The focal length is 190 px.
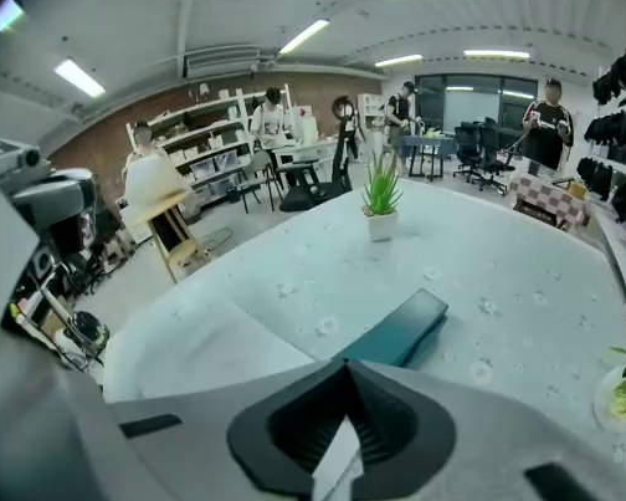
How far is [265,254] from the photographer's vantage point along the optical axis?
32.0 centimetres

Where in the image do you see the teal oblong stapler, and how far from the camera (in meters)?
[405,323], 0.115 meters

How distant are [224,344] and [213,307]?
2.77 inches

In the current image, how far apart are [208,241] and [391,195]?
103.18 inches

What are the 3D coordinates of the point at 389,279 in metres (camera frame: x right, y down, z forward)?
(0.094, 0.035, 0.214)

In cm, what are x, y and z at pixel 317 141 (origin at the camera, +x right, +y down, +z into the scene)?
(2.1, -137.5, 220.5)

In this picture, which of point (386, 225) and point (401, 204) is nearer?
point (386, 225)

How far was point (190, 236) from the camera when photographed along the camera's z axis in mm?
1511

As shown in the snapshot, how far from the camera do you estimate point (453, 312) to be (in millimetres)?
154

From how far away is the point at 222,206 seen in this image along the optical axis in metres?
3.425

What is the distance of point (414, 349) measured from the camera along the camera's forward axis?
11.6 cm

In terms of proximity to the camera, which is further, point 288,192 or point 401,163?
point 401,163

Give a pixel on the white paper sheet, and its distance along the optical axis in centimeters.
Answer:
(214, 340), 19.7 centimeters

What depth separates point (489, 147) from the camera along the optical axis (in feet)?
6.114

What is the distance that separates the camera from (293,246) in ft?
1.044

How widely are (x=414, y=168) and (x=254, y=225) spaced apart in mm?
3144

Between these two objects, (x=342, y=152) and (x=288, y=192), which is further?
(x=288, y=192)

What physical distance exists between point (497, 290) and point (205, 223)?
11.462ft

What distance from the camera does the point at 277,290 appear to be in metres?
0.242
